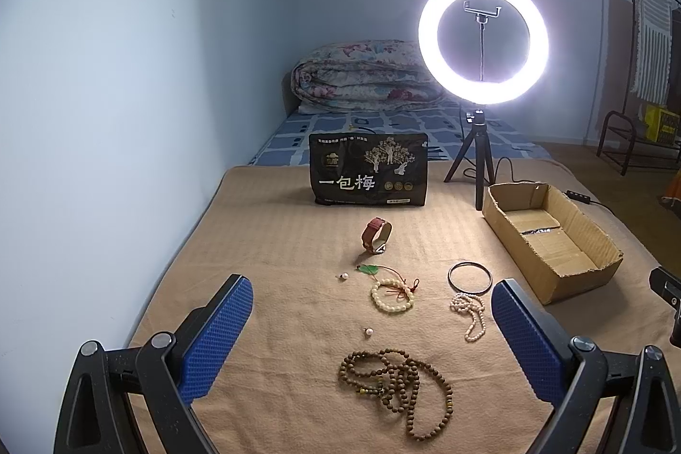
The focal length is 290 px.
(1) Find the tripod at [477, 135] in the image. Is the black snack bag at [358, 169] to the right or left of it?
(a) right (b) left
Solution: (b) left
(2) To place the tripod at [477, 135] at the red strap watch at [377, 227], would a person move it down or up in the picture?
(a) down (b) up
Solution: (a) down
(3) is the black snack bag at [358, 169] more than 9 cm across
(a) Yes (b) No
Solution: (a) Yes
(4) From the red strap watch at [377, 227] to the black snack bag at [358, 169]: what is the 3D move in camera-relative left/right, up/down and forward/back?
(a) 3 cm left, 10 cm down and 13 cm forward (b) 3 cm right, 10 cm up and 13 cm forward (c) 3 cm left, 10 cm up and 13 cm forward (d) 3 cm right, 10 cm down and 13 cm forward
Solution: (c) 3 cm left, 10 cm up and 13 cm forward
